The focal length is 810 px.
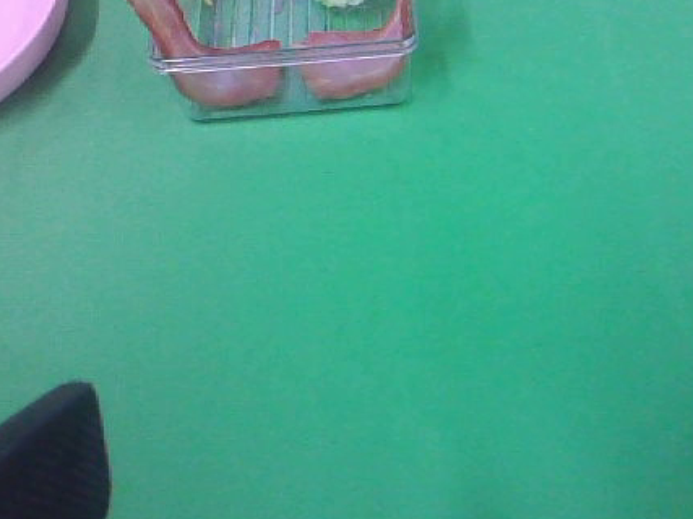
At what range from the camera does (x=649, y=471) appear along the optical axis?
1.045 ft

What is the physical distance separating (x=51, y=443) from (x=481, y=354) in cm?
26.4

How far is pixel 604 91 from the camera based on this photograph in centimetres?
42.1

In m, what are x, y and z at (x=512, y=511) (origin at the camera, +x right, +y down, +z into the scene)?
(0.064, 0.097, 0.317)

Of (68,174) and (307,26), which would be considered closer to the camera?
(68,174)

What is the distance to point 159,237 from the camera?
40.2cm

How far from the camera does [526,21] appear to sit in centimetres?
45.4

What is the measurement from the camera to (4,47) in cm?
47.2

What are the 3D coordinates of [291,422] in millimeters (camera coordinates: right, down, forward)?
(-23, 68, 347)

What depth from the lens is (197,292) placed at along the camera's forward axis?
0.38 m

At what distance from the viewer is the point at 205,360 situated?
0.36 meters

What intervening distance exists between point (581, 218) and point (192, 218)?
19.0 cm

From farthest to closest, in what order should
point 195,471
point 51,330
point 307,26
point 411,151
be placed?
1. point 307,26
2. point 411,151
3. point 51,330
4. point 195,471

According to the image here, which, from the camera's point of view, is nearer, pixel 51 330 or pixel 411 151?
pixel 51 330

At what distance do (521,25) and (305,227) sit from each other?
0.18 m

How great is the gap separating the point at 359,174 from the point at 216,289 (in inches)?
3.60

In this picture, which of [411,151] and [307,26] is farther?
[307,26]

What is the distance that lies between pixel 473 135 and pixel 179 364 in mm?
184

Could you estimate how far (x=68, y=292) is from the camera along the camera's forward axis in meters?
0.39

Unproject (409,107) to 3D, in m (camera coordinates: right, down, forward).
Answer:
(0.034, -0.081, 0.429)

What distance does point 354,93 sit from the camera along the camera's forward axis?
0.43 metres

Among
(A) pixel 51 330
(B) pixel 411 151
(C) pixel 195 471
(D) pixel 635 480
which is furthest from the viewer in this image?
(B) pixel 411 151

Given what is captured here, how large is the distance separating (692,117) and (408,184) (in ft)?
0.50
